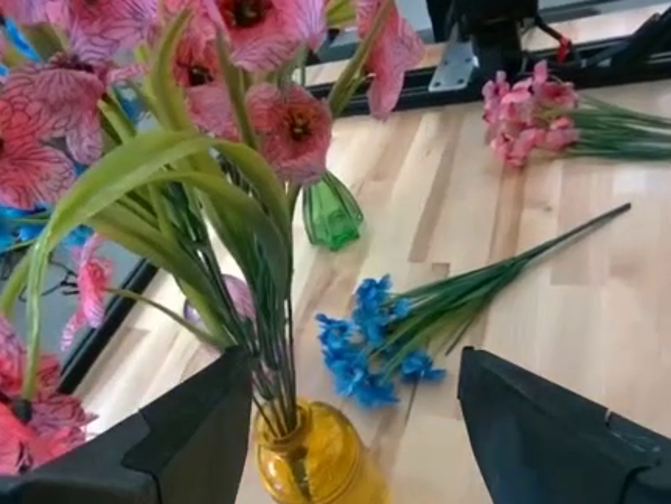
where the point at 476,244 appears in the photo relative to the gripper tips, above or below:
Above.
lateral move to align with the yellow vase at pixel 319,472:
Left: 7mm.
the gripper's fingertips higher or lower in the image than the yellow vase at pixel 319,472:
Higher.
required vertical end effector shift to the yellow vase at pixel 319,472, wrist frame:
Down: 143mm.
